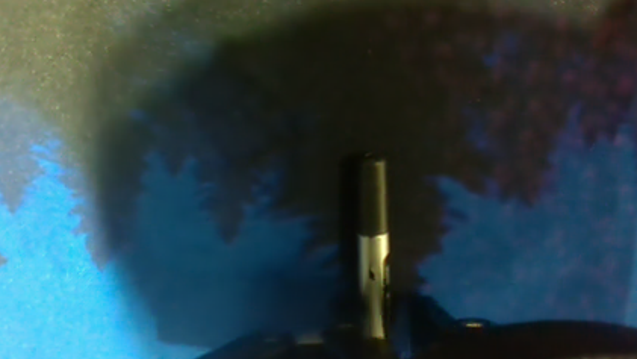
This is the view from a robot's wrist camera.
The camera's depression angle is 71 degrees.
